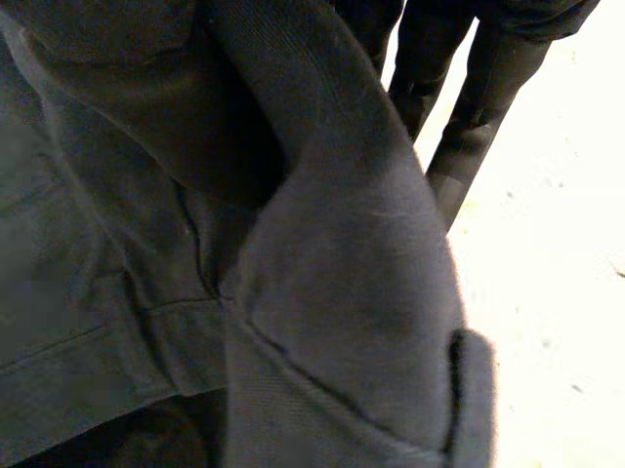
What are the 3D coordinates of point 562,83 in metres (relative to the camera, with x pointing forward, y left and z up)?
(0.510, -0.340, 0.198)

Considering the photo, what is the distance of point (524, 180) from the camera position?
19.88 inches

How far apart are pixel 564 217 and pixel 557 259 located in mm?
55

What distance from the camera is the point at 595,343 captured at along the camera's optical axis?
0.456 m

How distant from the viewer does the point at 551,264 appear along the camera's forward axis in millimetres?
481

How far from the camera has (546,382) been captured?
1.521 ft

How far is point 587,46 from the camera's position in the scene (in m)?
0.508

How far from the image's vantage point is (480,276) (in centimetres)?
50.2

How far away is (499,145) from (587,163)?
0.350 feet

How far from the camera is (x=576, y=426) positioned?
0.449 meters

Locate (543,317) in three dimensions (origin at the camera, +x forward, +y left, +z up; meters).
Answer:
(0.475, -0.292, -0.108)

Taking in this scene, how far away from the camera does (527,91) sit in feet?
1.706

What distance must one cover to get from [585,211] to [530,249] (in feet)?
0.264

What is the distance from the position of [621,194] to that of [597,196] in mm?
26

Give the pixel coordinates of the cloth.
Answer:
[342, 321]
